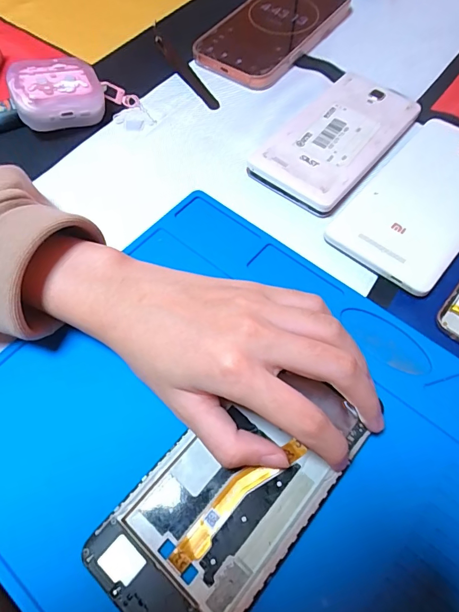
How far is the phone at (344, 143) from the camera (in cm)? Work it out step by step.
Edges: (389, 89), (285, 194)
Real size across the view ≈ 11.3 cm
Size in the image = √((389 - 285)² + (194 - 89)²) = 148 px
Focal length ≈ 400 px
Distance from the camera = focal length × real size / size in the image = 400 × 11.3 / 148 = 30.5 cm
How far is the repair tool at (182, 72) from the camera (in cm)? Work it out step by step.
Edges: (153, 31), (216, 110)
Real size across the view ≈ 9.0 cm
Size in the image = √((216 - 153)² + (110 - 31)²) = 101 px
Distance from the camera = focal length × real size / size in the image = 400 × 9.0 / 101 = 35.6 cm
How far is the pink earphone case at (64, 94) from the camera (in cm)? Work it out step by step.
Edges: (15, 113), (137, 97)
Real size across the view ≈ 9.6 cm
Size in the image = √((137 - 15)² + (113 - 97)²) = 123 px
Distance from the camera = focal length × real size / size in the image = 400 × 9.6 / 123 = 31.2 cm
